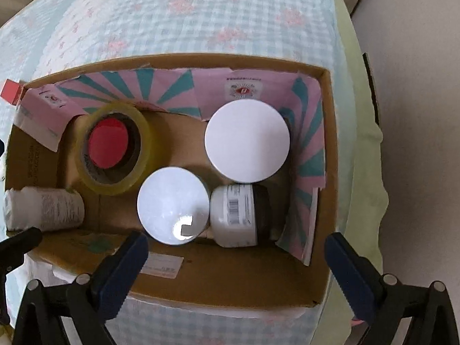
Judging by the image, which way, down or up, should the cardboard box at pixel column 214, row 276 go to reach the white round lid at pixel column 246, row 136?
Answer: up
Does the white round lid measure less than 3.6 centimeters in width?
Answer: nope
